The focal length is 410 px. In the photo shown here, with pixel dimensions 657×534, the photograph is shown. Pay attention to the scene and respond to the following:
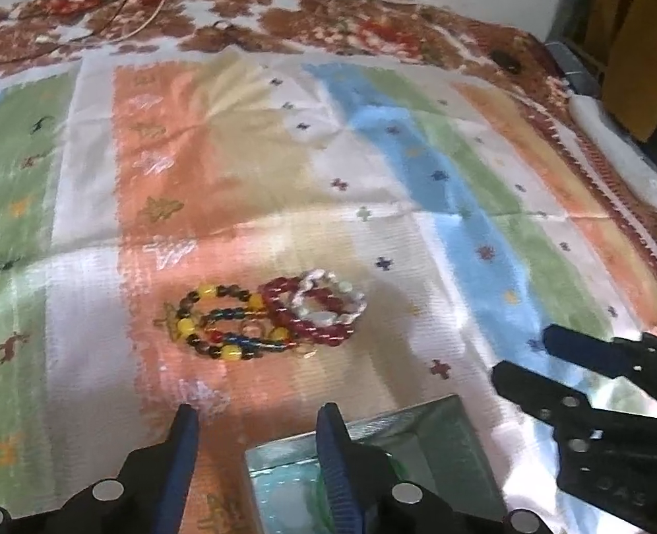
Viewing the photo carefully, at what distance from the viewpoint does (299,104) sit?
53.4 centimetres

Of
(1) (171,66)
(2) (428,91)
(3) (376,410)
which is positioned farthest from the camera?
(2) (428,91)

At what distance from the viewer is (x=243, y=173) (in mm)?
411

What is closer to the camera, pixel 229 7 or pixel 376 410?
pixel 376 410

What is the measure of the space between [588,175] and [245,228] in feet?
2.609

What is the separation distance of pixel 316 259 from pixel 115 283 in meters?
0.176

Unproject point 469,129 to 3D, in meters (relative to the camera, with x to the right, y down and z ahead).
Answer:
(0.252, -0.243, 0.654)

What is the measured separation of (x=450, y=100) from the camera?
72.0 centimetres

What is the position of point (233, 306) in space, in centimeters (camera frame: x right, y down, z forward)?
(-7.5, 3.1, 31.2)

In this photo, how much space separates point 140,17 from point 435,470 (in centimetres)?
85.8

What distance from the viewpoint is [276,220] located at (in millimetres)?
365

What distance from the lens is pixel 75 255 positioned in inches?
11.02

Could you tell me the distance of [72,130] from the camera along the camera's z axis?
394 millimetres

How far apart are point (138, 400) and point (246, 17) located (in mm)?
769

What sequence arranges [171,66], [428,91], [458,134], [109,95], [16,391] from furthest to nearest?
[428,91], [458,134], [171,66], [109,95], [16,391]

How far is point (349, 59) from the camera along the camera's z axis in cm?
70.9

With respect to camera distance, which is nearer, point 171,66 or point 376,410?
point 376,410

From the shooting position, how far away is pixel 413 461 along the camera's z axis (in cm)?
25.8

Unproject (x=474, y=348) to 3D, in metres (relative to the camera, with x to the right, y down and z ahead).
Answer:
(0.135, 0.070, 0.349)

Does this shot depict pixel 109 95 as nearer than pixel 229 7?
Yes

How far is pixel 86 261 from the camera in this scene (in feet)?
0.927

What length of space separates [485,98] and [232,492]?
87.5cm

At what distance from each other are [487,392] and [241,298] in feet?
0.719
